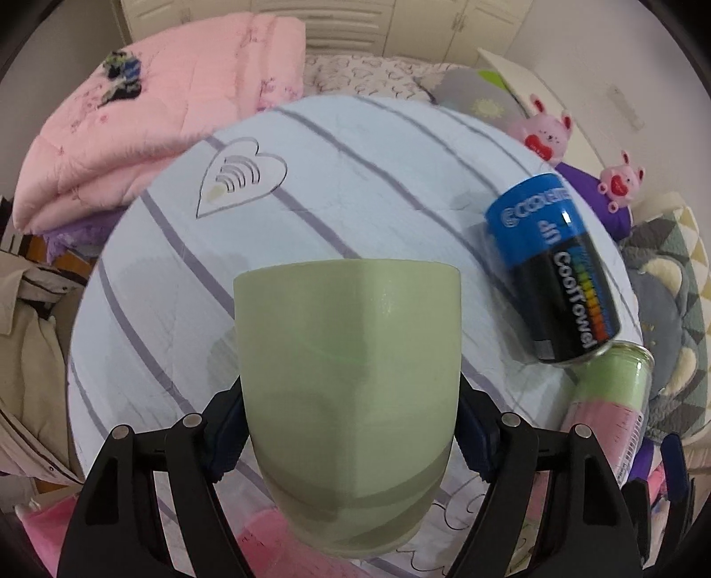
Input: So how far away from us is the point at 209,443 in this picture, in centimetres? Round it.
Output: 6 centimetres
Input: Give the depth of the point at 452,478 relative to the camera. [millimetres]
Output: 126 millimetres
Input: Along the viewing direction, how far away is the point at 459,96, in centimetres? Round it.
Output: 74 centimetres
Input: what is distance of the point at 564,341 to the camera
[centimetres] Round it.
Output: 12 centimetres
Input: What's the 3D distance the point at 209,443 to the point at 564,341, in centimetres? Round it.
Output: 17 centimetres
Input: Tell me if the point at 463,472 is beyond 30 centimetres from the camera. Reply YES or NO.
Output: NO
